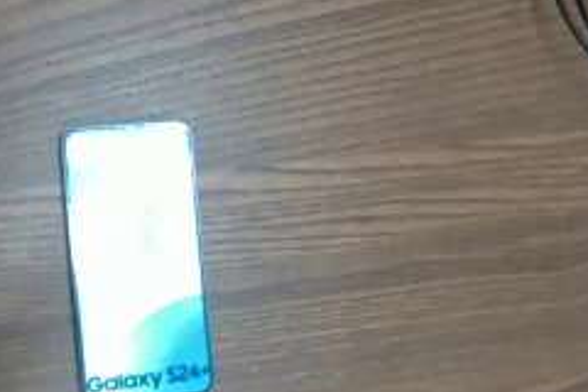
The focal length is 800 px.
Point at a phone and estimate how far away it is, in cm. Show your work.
Location: (131, 209)
Edges: (72, 269), (199, 258)
Apparent span = sqrt((199 - 72)**2 + (269 - 258)**2) = 127 px
Real span ~ 7.3 cm
Depth = focal length * real span / apparent span = 800 * 7.3 / 127 = 46.0 cm
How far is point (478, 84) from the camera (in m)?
0.524
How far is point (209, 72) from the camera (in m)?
0.480
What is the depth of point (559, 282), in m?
0.528
